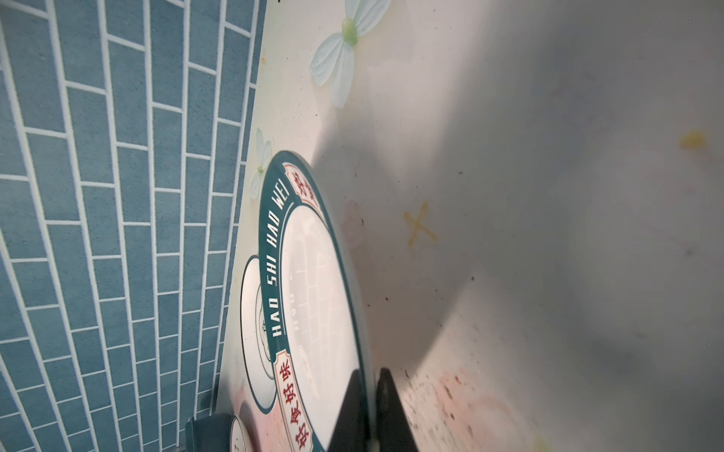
Distance of the spot at pixel (x=517, y=414) from the lens? Use cm. -> Maybe 10.2 cm.
Tell me which of the spot at pixel (x=276, y=97) and the spot at pixel (x=423, y=303) is more distant from the lens. -> The spot at pixel (x=276, y=97) is farther.
Distance between the spot at pixel (x=128, y=222) and the spot at pixel (x=526, y=126) please
Use cm. -> I'd say 57.4 cm.
What's the length of the vector from the spot at pixel (x=114, y=324) to the spot at pixel (x=513, y=338)? Use cm. -> Best guess: 70.3 cm.
